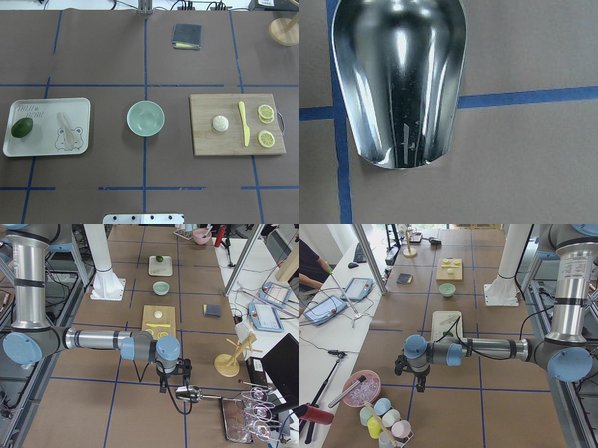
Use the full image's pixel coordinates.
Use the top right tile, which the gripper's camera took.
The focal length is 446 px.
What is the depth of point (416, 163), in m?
0.341
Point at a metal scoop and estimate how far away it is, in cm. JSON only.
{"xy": [398, 72], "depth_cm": 32.7}
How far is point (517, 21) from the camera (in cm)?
35.5
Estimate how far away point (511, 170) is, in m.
0.355
